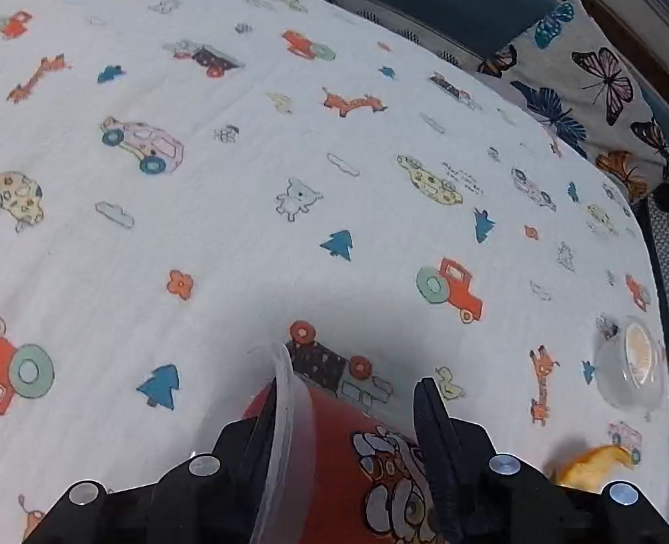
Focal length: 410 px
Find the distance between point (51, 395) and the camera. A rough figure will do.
12 cm.
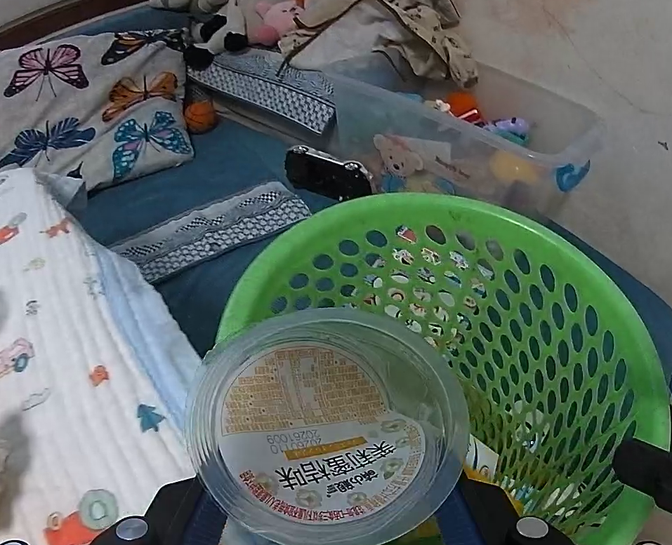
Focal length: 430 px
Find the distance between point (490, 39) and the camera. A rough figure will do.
73 cm.
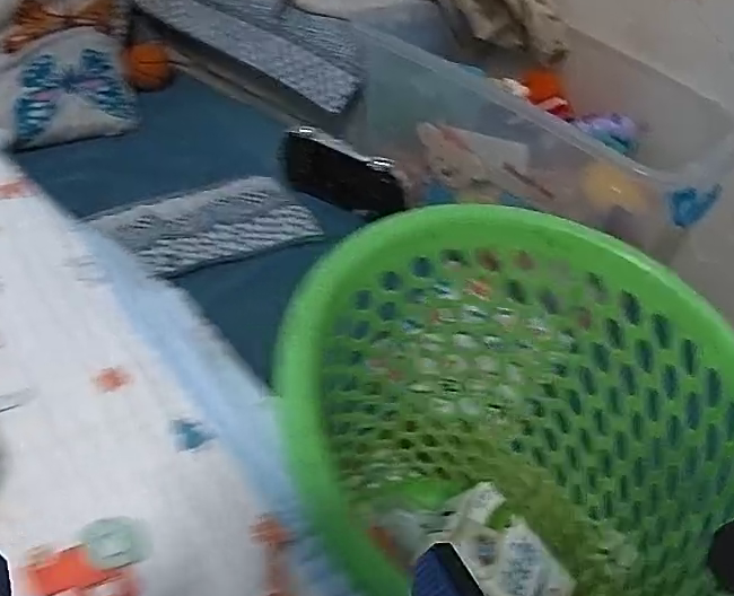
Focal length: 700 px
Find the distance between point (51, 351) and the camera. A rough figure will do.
27 cm.
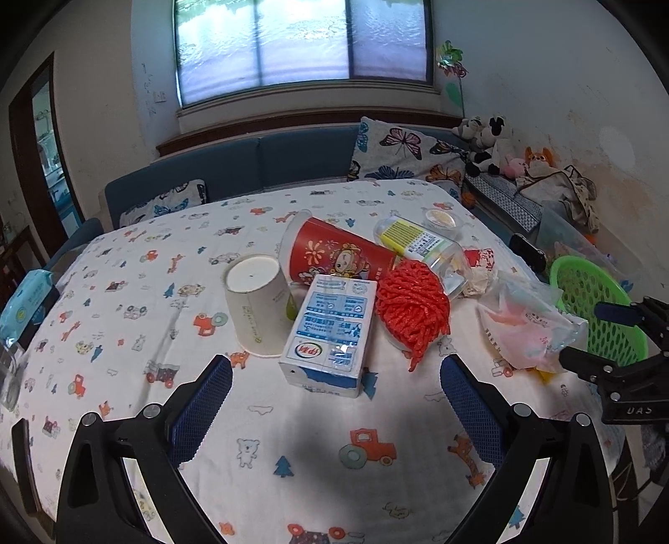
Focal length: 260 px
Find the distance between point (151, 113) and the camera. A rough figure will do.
104 cm.
